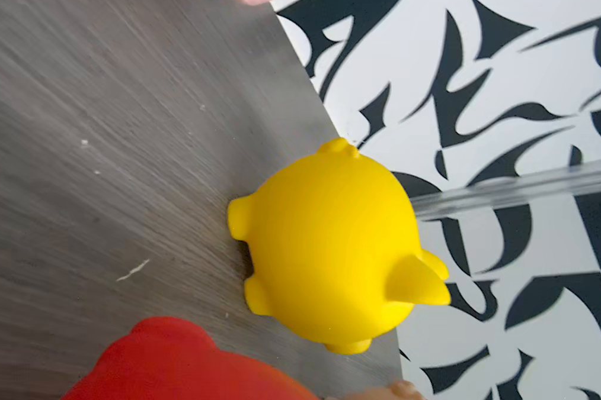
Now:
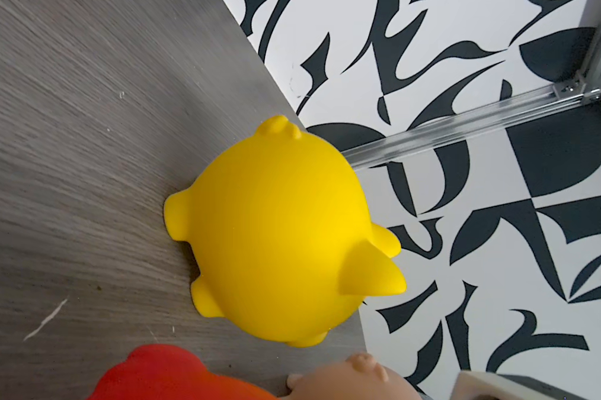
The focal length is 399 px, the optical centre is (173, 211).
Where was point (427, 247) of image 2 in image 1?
[480, 308]
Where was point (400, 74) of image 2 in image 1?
[460, 129]
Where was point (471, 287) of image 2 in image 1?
[527, 358]
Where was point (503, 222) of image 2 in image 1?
[567, 292]
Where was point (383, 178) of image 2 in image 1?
[437, 233]
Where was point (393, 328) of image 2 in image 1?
[437, 389]
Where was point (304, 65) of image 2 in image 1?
[362, 111]
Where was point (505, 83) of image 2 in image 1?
[574, 149]
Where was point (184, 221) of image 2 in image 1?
[245, 222]
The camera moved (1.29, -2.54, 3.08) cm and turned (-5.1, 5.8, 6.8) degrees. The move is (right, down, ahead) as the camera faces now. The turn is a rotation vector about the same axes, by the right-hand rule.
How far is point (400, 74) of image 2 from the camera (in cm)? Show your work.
Match in image 1: (460, 129)
Lens distortion: small, but non-square pixels can throw off triangulation
Estimated depth ≈ 62.9 cm
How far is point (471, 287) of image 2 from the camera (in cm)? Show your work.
Match in image 1: (527, 358)
Lens distortion: small, but non-square pixels can throw off triangulation
Estimated depth ≈ 68.1 cm
